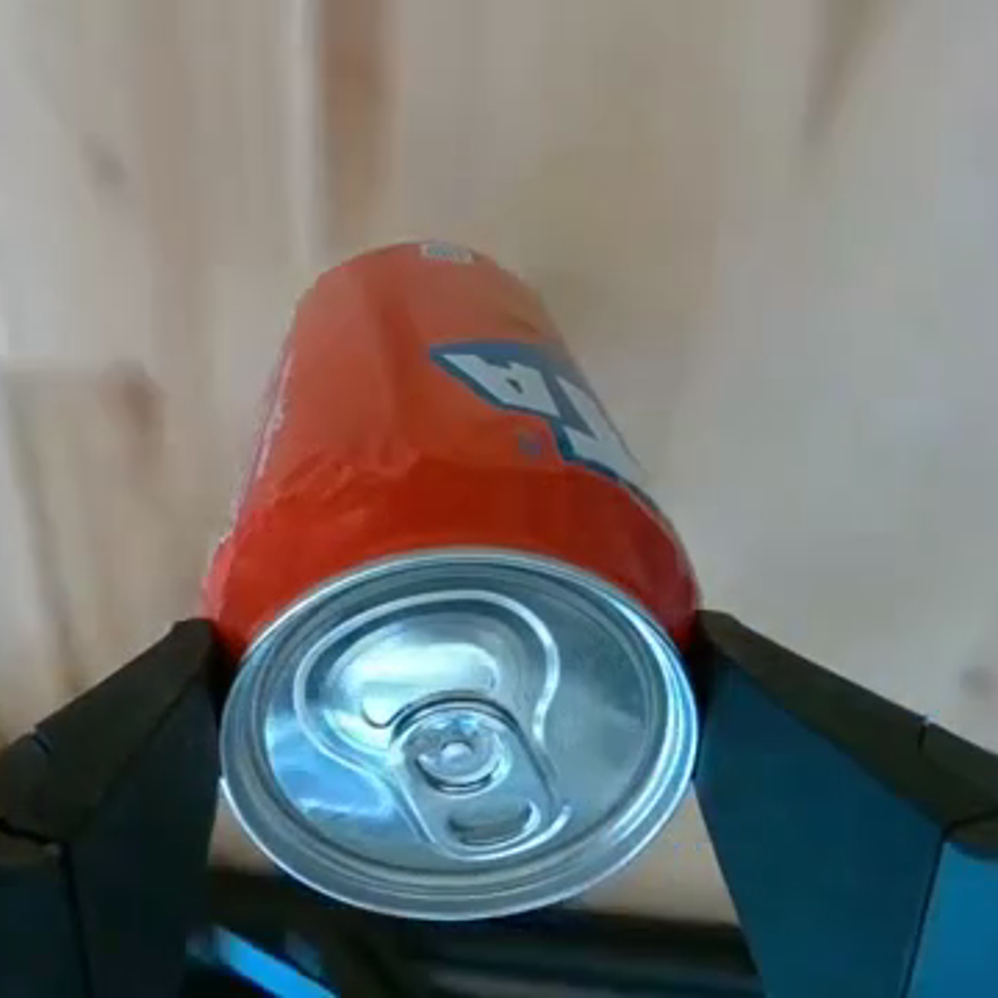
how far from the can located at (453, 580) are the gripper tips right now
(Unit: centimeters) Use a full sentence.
The Euclidean distance from the gripper fingertips to the can located at (453, 580) is 2 cm.

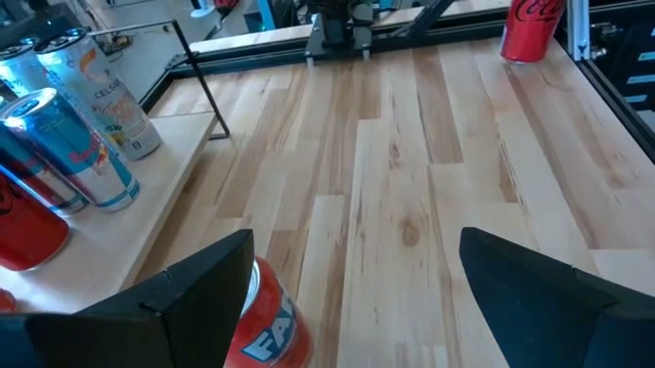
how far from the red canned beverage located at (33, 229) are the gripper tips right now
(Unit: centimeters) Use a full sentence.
The Euclidean distance from the gripper fingertips to the red canned beverage located at (33, 229) is 38 cm.

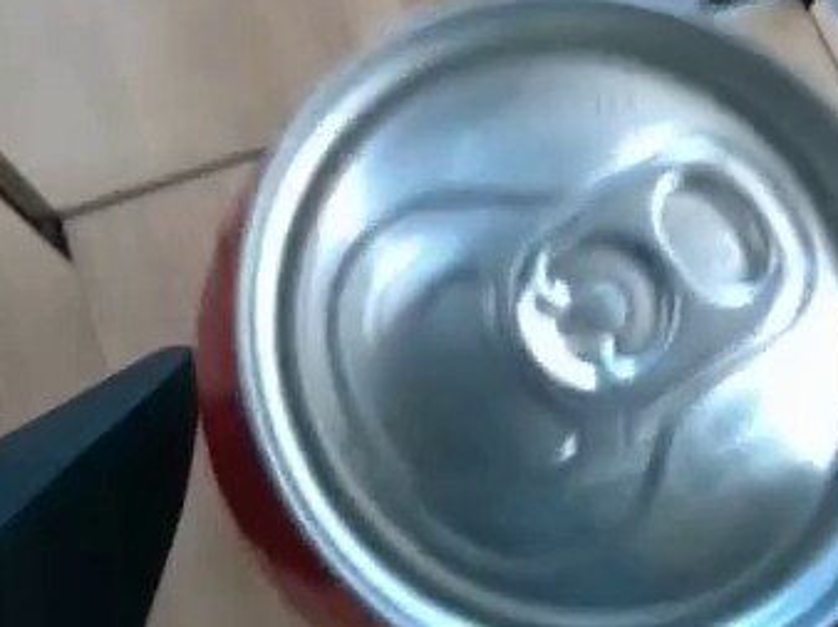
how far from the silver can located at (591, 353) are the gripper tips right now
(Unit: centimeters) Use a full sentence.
The Euclidean distance from the gripper fingertips to the silver can located at (591, 353) is 4 cm.

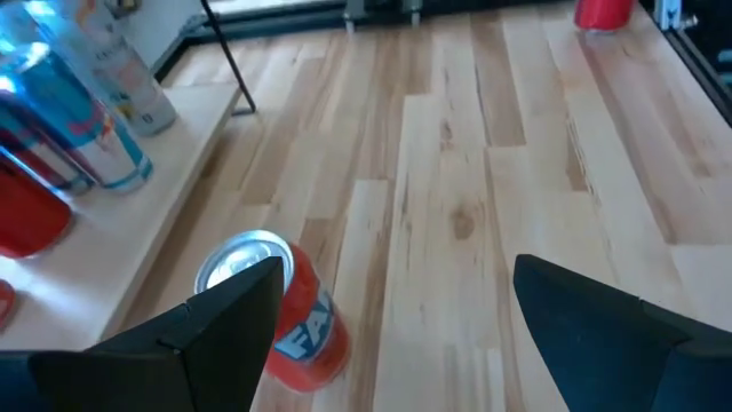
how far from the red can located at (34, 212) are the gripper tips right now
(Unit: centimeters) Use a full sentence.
The Euclidean distance from the gripper fingertips to the red can located at (34, 212) is 37 cm.

